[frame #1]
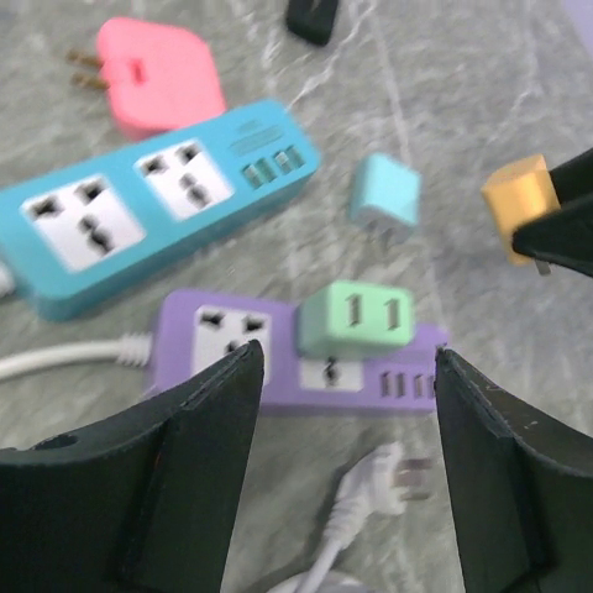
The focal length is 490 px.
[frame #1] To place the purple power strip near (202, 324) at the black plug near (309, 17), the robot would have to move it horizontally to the right in the image.
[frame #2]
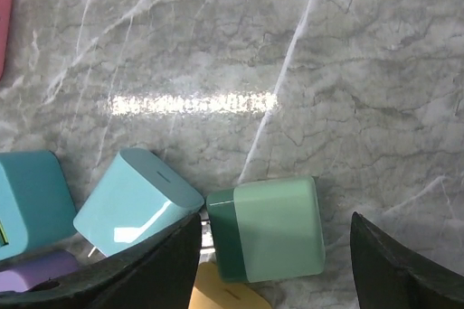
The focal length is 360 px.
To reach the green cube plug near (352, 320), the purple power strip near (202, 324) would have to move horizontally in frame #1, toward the right.
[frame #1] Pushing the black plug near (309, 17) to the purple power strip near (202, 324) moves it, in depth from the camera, closer
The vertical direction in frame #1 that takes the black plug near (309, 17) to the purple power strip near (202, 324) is down.
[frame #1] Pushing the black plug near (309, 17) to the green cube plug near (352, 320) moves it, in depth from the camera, closer
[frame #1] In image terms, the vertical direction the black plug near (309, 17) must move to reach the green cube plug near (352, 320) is down.
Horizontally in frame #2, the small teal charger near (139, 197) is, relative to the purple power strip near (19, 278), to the right.
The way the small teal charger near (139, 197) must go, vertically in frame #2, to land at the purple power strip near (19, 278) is down.
